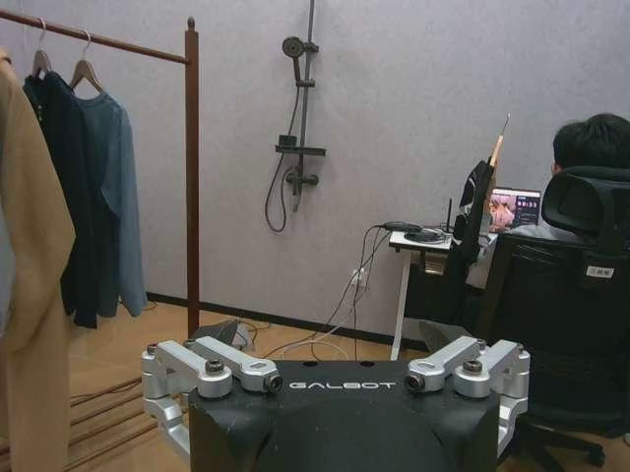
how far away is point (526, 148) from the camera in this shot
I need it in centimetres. 166.2 cm
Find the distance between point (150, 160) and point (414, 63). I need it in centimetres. 164.5 cm
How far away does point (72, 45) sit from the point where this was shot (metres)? 2.057 m
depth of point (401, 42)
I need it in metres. 1.705 m
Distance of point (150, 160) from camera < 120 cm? no
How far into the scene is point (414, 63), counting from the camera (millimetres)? 1708 mm
